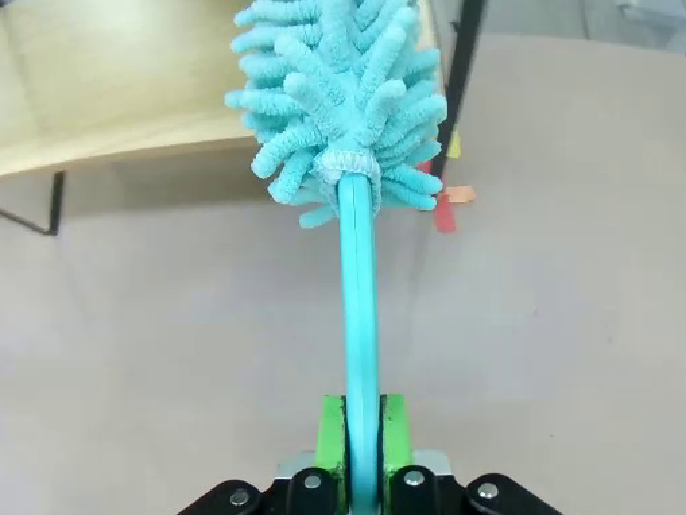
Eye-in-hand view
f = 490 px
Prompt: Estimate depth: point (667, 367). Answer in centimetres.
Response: Its depth is about 40.4 centimetres.

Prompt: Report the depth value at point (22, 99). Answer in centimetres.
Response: The depth is 32.5 centimetres.

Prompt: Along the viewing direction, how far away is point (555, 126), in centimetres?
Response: About 45.9 centimetres from the camera.

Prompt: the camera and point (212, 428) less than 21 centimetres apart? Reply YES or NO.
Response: NO

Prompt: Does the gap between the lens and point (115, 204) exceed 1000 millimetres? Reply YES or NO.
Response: NO

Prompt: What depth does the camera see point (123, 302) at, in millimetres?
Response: Looks like 451 millimetres.

